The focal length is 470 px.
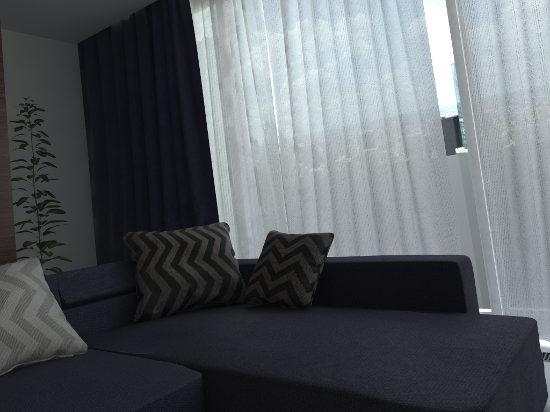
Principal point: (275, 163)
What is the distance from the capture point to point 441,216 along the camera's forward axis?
2586 millimetres

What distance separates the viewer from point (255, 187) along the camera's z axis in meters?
3.40

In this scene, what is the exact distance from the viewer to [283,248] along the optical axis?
2.32 m

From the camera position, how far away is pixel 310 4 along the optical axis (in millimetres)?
3052

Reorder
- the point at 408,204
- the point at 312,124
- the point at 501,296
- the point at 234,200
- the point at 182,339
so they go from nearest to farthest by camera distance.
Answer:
the point at 182,339 → the point at 501,296 → the point at 408,204 → the point at 312,124 → the point at 234,200

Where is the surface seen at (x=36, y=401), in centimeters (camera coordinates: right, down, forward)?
(-69, 69, 138)

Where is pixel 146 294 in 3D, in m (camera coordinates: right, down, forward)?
(-0.62, 0.63, 2.30)

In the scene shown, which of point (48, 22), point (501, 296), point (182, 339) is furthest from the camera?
point (48, 22)

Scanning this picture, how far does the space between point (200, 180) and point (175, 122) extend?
0.53 meters

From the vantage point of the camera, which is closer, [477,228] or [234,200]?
[477,228]

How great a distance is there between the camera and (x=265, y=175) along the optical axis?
11.0 feet

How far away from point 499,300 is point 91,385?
6.60ft

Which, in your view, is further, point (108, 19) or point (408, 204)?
point (108, 19)

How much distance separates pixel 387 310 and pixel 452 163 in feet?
3.54

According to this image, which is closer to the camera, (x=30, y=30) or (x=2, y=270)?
(x=2, y=270)

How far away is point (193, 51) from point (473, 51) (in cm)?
208

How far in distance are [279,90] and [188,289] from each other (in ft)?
4.93

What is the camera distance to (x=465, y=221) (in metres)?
2.61

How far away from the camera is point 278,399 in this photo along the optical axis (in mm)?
1389

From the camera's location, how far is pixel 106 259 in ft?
14.4

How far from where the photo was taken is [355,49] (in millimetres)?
2848

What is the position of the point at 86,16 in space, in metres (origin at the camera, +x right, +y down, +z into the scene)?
(-1.60, -1.24, 4.01)

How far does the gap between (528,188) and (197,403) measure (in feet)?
5.87
